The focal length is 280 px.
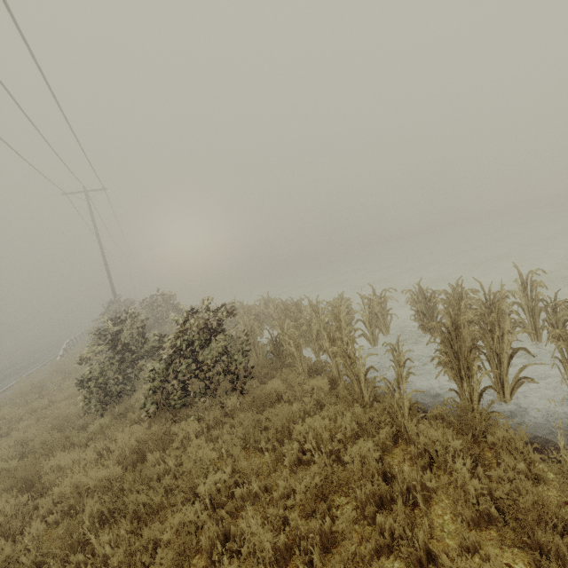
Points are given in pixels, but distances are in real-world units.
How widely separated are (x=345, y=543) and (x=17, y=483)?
6.65m

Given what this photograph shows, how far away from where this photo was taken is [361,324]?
39.7ft

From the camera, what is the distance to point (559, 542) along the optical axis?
8.33ft

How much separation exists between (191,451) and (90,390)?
4.96m

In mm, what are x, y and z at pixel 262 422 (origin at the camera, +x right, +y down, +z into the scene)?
(-443, 2813, 5789)

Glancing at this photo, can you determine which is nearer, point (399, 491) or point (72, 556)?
point (399, 491)

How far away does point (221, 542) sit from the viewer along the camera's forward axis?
11.9 ft

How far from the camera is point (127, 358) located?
8.66 metres

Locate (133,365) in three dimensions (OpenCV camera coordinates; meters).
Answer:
(-4.70, 2.54, 8.88)

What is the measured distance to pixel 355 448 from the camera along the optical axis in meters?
4.12

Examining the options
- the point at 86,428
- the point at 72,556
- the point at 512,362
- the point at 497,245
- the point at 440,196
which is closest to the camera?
the point at 72,556

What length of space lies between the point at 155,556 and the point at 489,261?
21.0 m

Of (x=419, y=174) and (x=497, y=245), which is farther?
(x=419, y=174)

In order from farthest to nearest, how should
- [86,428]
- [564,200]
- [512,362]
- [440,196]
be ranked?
[440,196], [564,200], [86,428], [512,362]

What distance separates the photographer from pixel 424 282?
1680 cm

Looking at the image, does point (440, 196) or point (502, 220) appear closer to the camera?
point (502, 220)

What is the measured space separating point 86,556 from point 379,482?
12.7 feet

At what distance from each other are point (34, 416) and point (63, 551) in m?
8.20

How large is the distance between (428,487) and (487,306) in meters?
4.45

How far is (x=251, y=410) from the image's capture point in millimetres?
6215

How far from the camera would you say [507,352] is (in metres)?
4.77

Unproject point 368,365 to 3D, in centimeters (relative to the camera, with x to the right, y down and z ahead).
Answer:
(238, 228, 798)

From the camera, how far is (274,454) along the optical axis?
197 inches
